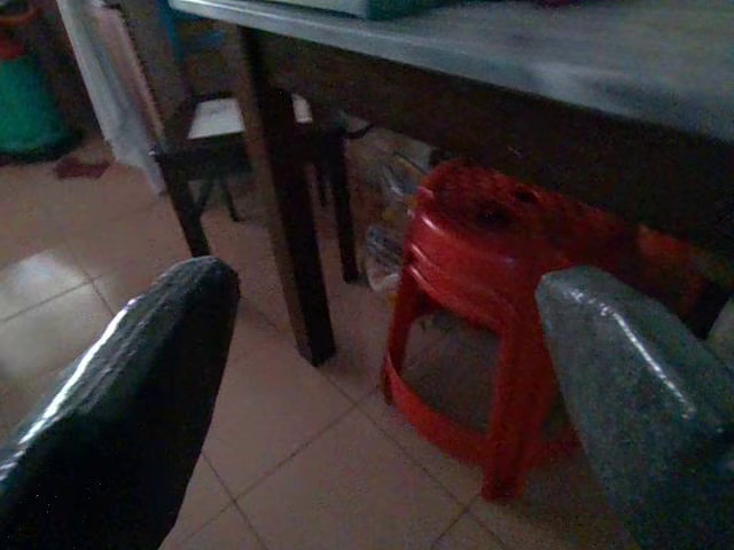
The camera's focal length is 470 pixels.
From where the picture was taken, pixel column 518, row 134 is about 33.3 cm away.
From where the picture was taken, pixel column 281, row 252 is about 81.6 cm away.
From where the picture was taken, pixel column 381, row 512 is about 78.2 cm away.
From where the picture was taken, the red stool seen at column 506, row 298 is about 54.2 cm away.
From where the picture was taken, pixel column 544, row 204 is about 59.4 cm away.
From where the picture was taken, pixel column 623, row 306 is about 7.5 cm away.
